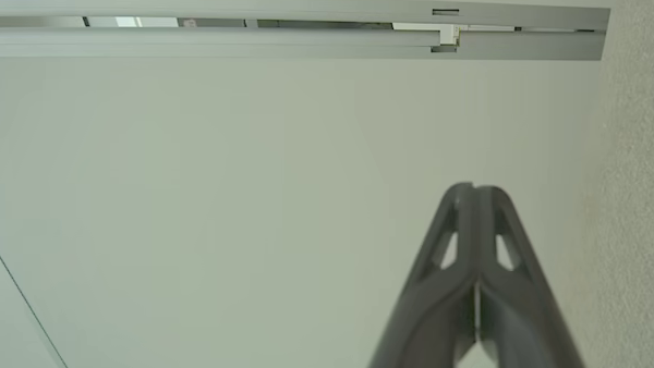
distance camera the point at column 179, row 302
Use inches.
About 28.0 inches from the camera.
distance camera the point at column 578, row 86
Use inches.
About 19.6 inches from the camera.
distance camera the point at column 293, row 166
Use inches.
About 23.5 inches from the camera.
distance camera the point at column 378, row 244
Use inches.
About 24.5 inches from the camera.
